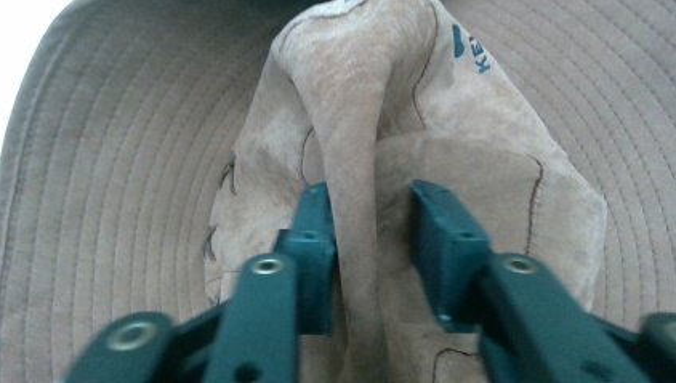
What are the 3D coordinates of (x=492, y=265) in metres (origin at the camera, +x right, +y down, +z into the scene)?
(0.032, 0.015, 0.072)

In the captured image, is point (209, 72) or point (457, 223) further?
point (209, 72)

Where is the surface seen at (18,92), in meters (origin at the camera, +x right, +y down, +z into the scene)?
(-0.139, -0.043, 0.150)

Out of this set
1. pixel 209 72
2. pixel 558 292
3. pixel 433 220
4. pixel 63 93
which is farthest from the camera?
pixel 209 72

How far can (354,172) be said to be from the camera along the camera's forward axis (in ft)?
0.272

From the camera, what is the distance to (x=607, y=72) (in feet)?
0.612

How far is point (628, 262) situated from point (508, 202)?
108 mm

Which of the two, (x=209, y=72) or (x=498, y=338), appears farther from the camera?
(x=209, y=72)

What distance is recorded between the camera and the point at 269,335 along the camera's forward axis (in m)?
0.053

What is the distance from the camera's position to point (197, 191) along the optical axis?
0.190m

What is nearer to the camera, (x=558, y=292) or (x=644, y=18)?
(x=558, y=292)

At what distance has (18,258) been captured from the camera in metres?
0.158

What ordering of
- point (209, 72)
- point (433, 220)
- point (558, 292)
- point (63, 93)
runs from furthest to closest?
point (209, 72)
point (63, 93)
point (433, 220)
point (558, 292)

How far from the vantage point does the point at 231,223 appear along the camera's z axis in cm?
17.6

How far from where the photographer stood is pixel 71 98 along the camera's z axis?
15.8 cm

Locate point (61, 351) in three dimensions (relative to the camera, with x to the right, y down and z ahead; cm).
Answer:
(-13.0, 7.6, 16.3)

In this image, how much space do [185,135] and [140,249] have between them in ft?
0.212

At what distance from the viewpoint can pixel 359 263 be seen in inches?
3.32

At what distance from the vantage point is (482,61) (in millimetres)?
139

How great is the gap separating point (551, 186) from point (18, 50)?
290 mm

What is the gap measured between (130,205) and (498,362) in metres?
0.181

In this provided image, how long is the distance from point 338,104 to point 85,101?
0.143 metres

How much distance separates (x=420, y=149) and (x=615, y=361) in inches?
3.21
